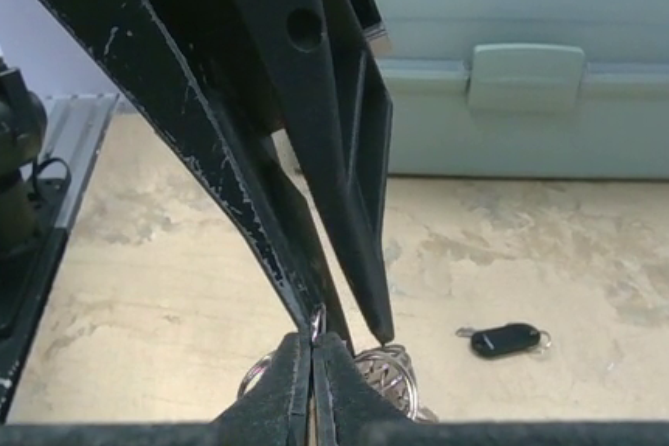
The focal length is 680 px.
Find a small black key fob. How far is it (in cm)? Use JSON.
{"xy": [516, 337], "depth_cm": 45.1}
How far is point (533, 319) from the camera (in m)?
0.472
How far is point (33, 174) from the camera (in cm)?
60.4
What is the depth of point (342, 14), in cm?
17.4
